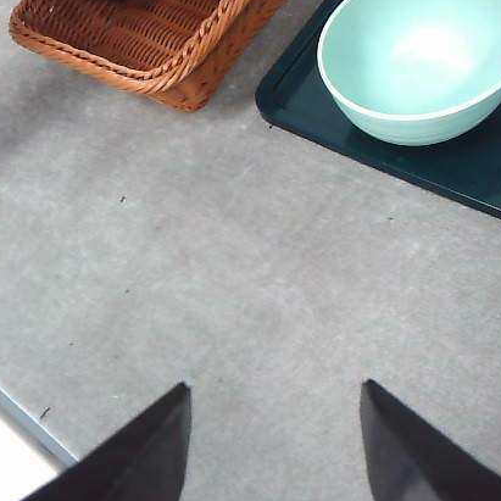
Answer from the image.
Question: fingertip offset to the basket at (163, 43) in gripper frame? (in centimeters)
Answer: 9.0 cm to the left; 8.0 cm up; 38.7 cm forward

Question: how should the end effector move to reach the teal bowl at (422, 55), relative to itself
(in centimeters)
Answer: 10.0 cm to the right; 7.1 cm up; 29.3 cm forward

